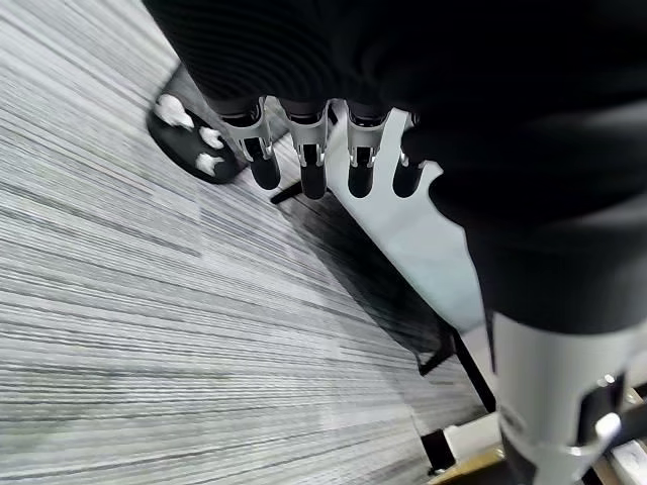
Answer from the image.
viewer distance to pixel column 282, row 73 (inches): 2.9
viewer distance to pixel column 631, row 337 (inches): 2.4
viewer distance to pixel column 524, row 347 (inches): 2.8
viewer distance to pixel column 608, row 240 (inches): 2.0
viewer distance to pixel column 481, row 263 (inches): 2.7
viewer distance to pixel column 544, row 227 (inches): 2.1
